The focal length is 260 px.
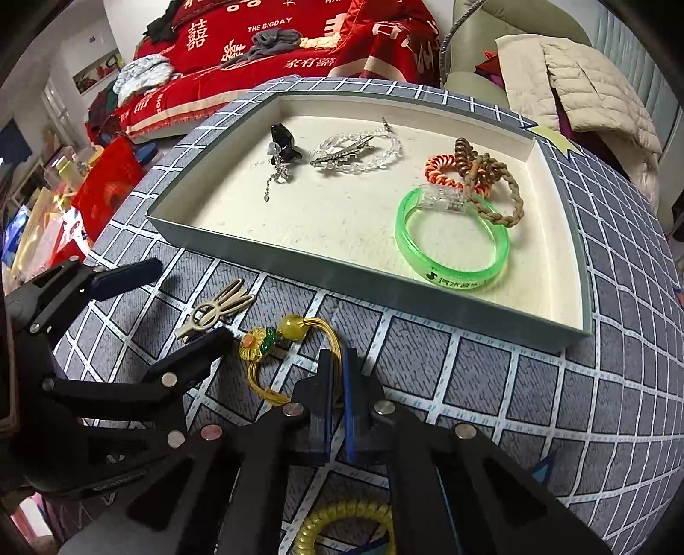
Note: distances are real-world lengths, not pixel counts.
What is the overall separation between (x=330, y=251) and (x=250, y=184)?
0.101 meters

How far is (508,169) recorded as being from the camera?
192 mm

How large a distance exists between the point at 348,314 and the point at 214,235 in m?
0.087

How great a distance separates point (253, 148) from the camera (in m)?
0.228

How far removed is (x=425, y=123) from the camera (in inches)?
8.50

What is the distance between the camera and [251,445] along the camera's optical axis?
0.061m

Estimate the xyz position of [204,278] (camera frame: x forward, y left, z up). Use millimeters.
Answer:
(163, 88, 9)

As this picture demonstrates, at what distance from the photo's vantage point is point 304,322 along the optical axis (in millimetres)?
135

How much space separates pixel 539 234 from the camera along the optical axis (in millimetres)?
155

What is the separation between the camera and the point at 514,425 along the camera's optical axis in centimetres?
10.2

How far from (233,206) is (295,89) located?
10.94 inches

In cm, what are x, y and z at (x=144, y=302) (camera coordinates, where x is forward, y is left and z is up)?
(15.9, 14.1, -0.8)

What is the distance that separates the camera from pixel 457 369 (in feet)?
0.398

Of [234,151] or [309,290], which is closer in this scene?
[309,290]

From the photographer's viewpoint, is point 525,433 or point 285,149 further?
point 285,149

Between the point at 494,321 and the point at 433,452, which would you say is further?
the point at 494,321

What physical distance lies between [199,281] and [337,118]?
220 mm

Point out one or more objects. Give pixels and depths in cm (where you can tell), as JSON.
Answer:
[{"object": "sunflower hair tie", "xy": [274, 342]}, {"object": "translucent green bangle", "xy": [449, 239]}, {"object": "yellow spiral hair tie", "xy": [342, 525]}, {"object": "checked grey counter", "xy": [492, 376], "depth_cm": 11.7}, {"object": "tray", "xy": [428, 312], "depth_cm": 12.6}]
